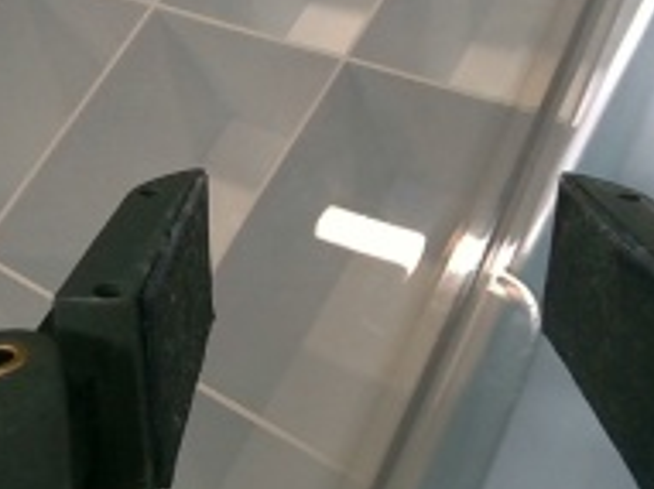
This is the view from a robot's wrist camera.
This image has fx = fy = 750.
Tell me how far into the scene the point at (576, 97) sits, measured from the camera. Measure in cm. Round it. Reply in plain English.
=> The point at (576, 97) is at a depth of 13 centimetres.
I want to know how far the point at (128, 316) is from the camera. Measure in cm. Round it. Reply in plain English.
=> The point at (128, 316) has a depth from the camera of 7 centimetres.
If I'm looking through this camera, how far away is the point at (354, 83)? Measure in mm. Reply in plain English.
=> Relative to the camera, the point at (354, 83) sits at a depth of 175 millimetres.
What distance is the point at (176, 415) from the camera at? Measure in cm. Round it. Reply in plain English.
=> The point at (176, 415) lies at roughly 8 centimetres from the camera.
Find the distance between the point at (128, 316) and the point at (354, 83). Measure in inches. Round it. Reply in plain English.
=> From the point at (128, 316) to the point at (354, 83) it is 5 inches.
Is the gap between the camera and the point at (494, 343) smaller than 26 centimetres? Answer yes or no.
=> Yes
